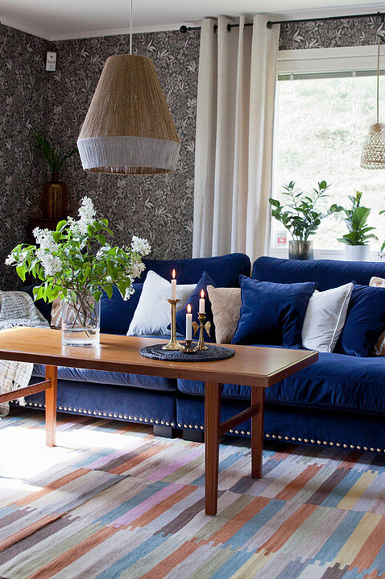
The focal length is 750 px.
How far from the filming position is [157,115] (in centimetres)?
298

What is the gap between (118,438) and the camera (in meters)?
3.98

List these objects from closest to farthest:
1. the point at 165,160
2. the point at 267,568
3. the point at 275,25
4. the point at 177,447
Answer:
1. the point at 267,568
2. the point at 165,160
3. the point at 177,447
4. the point at 275,25

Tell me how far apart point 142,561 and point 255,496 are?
29.4 inches

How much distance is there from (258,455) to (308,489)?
264mm

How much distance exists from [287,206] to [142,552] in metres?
2.88

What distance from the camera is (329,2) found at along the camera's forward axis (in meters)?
4.69

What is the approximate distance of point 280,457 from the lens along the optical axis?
145 inches

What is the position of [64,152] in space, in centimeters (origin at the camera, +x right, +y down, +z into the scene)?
(-98, -106, 573)

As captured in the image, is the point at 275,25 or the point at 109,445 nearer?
the point at 109,445

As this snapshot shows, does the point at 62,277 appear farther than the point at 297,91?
No

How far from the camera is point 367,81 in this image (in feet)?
16.0

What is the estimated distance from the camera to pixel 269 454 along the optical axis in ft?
12.3

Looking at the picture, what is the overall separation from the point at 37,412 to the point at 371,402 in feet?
6.78

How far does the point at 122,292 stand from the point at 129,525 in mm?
976

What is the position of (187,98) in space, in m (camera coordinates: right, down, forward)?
(-0.04, -1.37, 5.31)

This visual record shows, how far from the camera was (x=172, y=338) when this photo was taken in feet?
10.7

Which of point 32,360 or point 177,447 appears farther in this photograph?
point 177,447

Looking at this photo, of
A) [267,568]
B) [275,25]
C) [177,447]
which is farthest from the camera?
[275,25]

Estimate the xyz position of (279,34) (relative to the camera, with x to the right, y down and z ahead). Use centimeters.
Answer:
(59, -173, 498)

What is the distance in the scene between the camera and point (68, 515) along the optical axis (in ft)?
9.45

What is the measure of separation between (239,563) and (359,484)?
3.14ft

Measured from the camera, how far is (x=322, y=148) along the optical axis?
16.5ft
